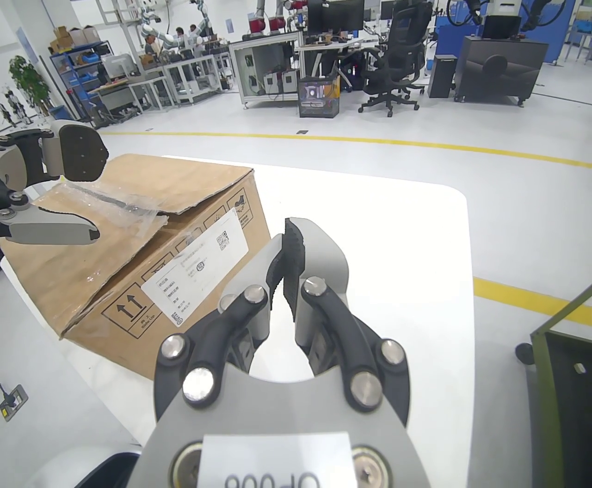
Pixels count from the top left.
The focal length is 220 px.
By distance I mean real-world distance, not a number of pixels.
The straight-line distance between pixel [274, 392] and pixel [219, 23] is 7.058 meters.
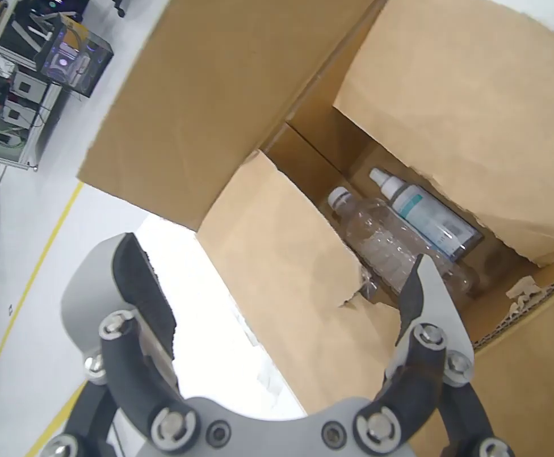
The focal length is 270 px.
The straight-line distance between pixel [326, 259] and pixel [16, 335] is 3.902 meters.
